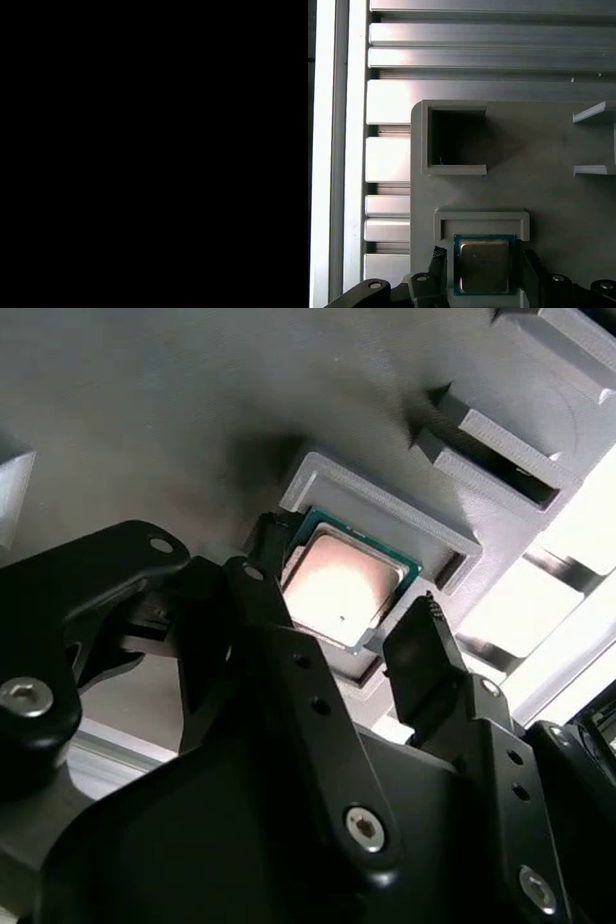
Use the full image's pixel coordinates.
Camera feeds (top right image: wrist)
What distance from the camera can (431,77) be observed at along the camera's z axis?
0.589ft

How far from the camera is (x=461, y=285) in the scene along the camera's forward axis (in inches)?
5.99

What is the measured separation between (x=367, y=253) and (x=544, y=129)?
14.6 centimetres

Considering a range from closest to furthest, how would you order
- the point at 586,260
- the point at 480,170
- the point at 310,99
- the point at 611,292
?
the point at 611,292, the point at 480,170, the point at 586,260, the point at 310,99

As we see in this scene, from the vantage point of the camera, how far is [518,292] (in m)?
0.15

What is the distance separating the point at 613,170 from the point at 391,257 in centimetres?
14.7

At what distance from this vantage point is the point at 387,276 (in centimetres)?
17.2

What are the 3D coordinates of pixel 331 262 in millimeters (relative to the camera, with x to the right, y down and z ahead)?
(-89, 74, 174)

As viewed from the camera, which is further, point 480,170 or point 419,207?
point 419,207

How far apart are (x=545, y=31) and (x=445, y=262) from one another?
16.6cm

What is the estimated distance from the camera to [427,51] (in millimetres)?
178

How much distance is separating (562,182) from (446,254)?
88 mm

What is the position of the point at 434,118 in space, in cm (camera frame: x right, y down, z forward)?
(-1.5, -2.0, 14.1)

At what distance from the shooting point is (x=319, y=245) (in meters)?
0.17

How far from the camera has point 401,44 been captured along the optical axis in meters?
0.18

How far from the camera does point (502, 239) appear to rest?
153 millimetres

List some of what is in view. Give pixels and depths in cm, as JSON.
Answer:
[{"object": "grey holder plate", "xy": [567, 193], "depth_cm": 16.4}, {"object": "ribbed counter", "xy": [521, 57], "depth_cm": 17.5}]

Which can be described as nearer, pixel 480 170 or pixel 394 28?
pixel 480 170
